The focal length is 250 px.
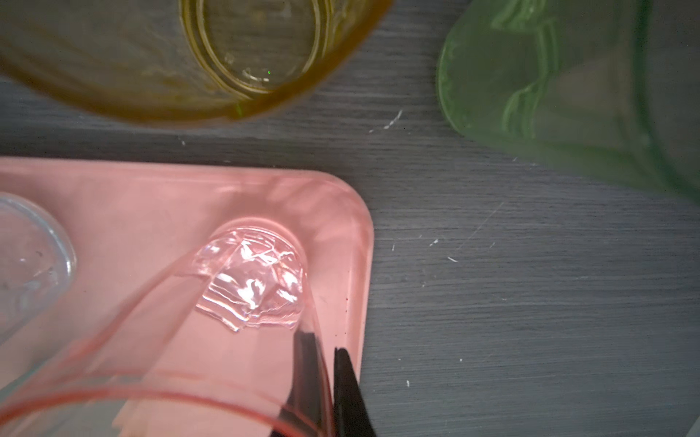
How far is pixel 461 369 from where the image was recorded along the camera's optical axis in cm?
18.5

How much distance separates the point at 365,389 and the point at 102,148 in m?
0.21

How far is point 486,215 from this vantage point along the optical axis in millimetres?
148

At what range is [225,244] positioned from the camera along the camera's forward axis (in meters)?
0.13

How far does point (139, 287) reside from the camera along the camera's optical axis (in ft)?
0.46

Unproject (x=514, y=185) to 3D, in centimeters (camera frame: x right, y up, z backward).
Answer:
(10.6, 1.9, -14.4)

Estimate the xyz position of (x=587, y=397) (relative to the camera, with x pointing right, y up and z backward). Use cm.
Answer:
(21.3, -14.0, -20.6)

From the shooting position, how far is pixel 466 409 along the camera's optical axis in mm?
198

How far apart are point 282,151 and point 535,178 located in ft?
0.48

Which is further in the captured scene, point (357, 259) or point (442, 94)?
point (357, 259)

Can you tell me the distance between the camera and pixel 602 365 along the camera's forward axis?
0.20m

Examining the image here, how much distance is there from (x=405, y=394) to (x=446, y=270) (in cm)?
10.1

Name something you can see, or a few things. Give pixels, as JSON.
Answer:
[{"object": "see-through pink tumbler", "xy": [250, 279]}]

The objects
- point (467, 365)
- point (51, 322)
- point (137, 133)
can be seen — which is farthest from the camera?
point (467, 365)

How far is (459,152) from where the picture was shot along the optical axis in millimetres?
135

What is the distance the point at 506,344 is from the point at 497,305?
0.04 meters

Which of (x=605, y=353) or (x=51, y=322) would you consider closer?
(x=51, y=322)

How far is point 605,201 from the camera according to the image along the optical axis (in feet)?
0.50
